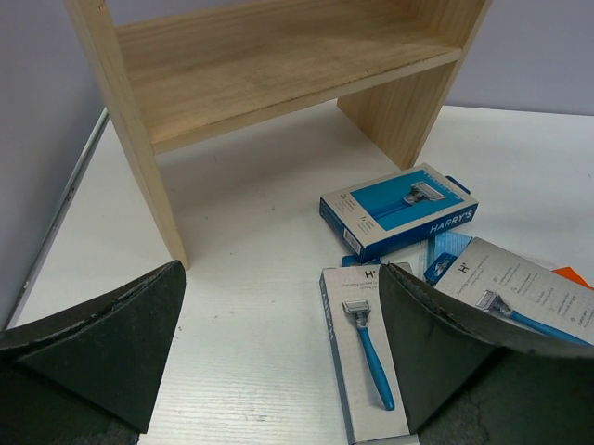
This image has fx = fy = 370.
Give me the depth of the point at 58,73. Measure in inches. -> 21.3 inches
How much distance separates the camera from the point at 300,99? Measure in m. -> 0.350 metres
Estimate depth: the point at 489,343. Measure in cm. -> 6.9 centimetres
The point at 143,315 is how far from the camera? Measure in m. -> 0.108 metres
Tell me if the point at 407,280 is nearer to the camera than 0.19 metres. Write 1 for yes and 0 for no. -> 1
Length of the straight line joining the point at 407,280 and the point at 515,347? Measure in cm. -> 5.3 centimetres
